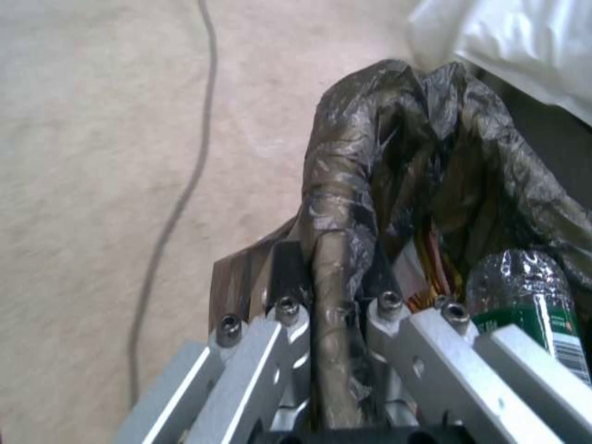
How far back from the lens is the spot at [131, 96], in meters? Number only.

0.62

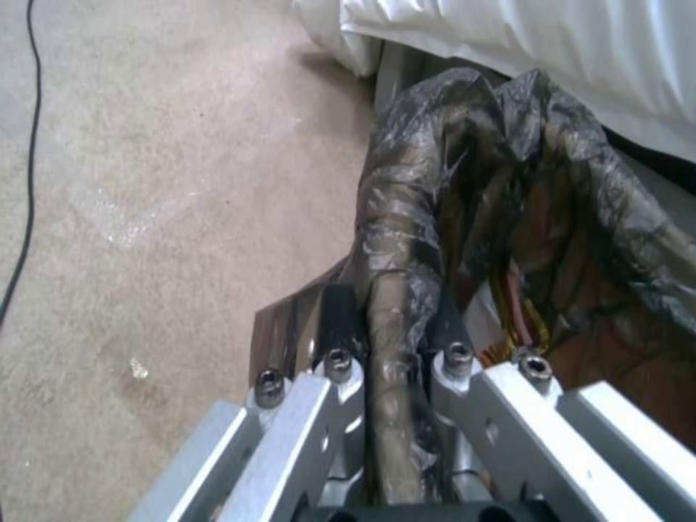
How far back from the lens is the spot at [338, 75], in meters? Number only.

0.91

